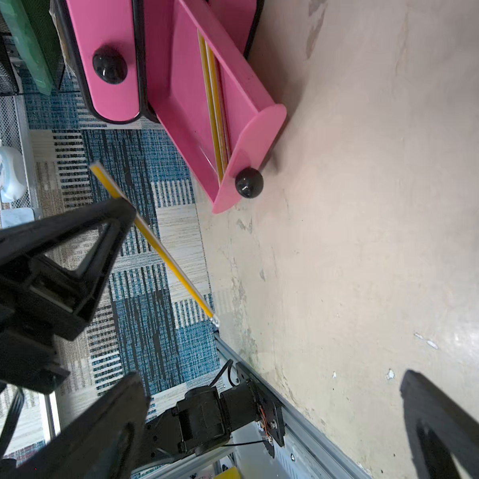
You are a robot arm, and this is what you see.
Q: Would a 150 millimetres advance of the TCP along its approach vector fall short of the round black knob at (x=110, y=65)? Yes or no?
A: Yes
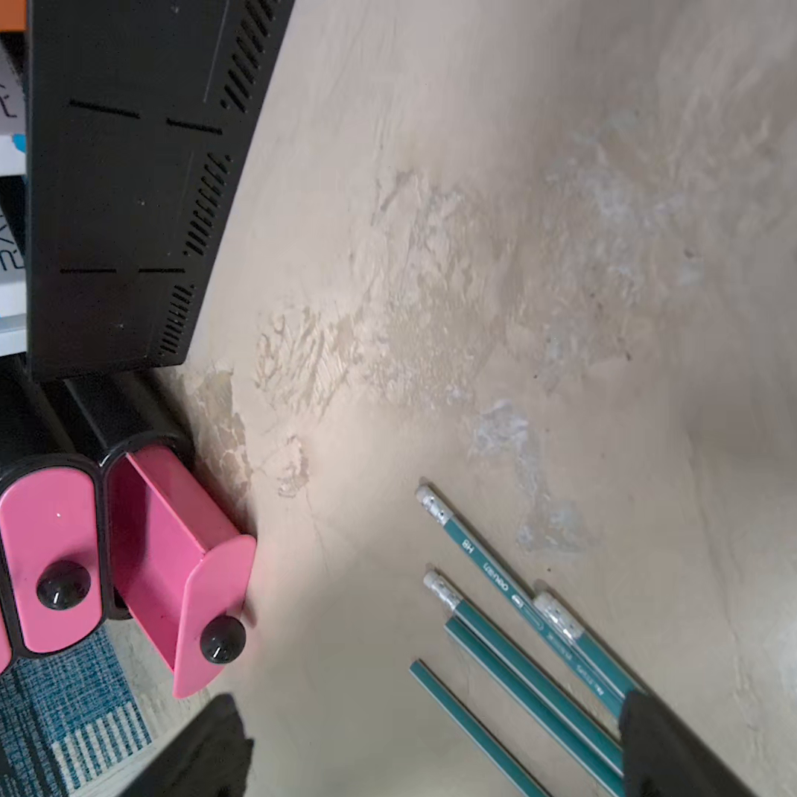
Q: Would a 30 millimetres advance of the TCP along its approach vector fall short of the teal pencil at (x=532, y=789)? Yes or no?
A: Yes
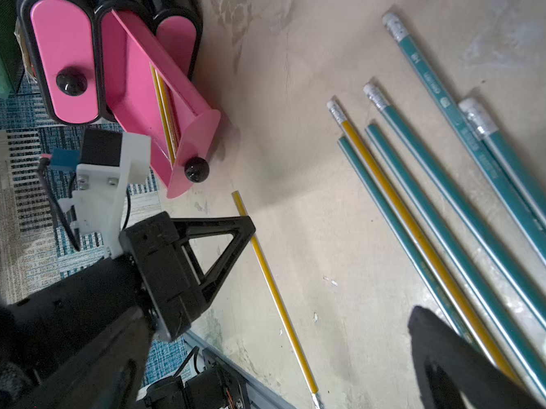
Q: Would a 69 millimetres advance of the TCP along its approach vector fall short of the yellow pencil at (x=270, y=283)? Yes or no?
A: Yes
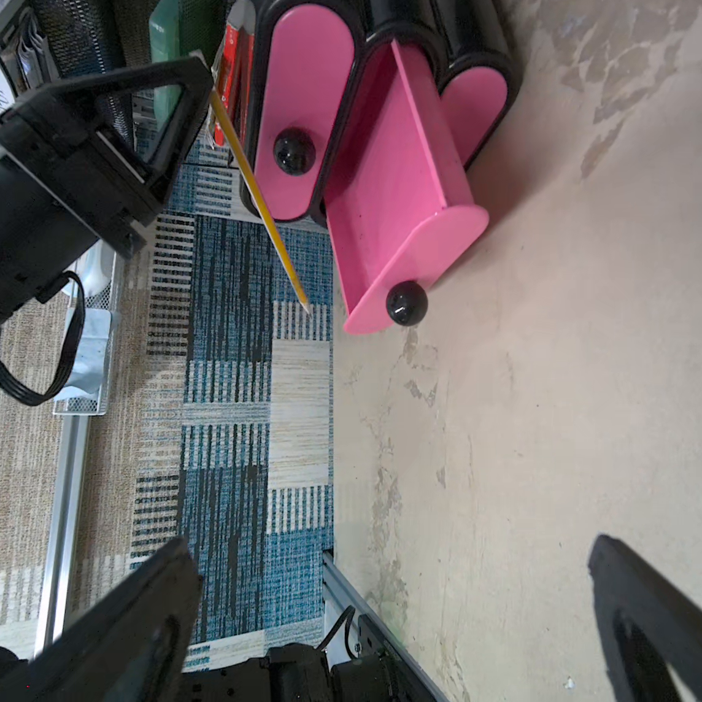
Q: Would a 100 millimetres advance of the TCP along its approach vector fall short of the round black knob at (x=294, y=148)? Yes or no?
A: Yes
